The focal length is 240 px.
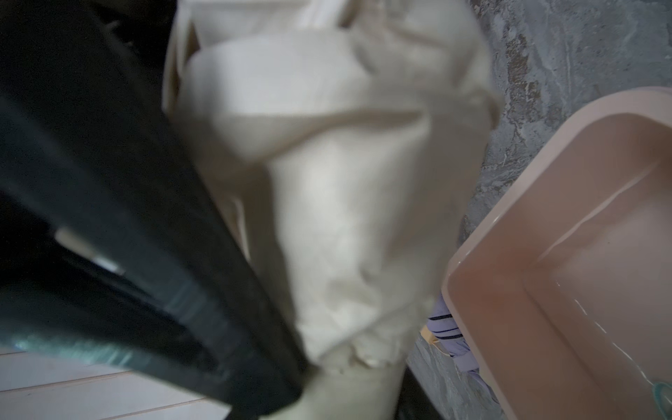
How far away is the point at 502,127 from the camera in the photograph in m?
0.341

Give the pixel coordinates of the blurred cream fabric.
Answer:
(327, 181)

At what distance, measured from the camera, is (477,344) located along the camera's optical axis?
218 mm

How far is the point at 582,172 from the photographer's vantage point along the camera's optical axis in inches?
6.99

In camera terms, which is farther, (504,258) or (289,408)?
(504,258)

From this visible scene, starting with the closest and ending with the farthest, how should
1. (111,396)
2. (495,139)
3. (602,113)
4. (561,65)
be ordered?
(602,113) < (561,65) < (495,139) < (111,396)

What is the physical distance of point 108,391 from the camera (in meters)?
0.514

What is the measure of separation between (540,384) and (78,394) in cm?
81.6

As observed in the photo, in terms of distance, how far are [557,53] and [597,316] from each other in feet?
0.923

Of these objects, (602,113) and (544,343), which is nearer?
(602,113)

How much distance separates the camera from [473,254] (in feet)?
0.745

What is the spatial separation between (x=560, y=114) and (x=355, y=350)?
0.365 meters

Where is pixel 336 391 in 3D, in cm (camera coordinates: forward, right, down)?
(6.3, 0.2, 4.4)

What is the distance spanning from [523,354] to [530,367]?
1.0 centimetres

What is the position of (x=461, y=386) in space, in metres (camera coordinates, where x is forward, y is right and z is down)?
(0.427, 0.240, 0.293)

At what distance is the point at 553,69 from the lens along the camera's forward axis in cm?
28.0

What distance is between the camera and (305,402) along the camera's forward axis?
6.1 centimetres

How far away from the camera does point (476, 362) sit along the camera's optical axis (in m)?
0.361
